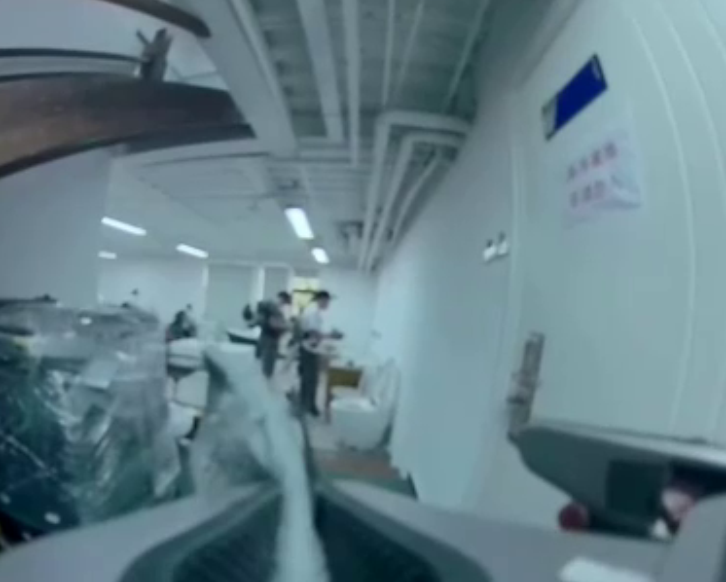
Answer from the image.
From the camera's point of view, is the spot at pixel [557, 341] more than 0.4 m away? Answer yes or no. yes
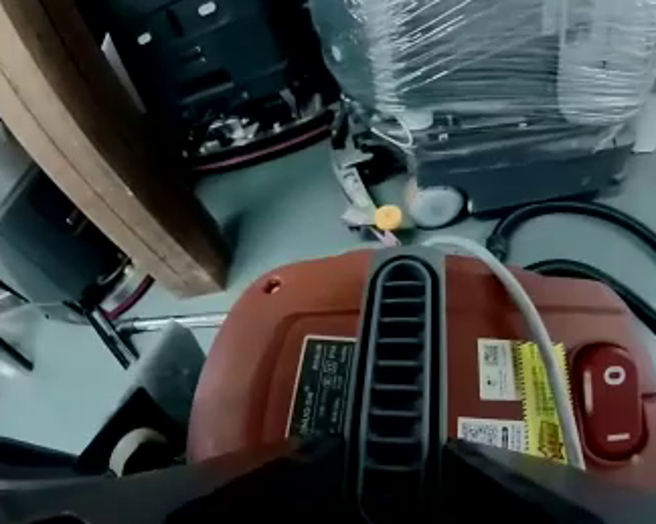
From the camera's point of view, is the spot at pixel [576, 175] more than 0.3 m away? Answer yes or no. yes
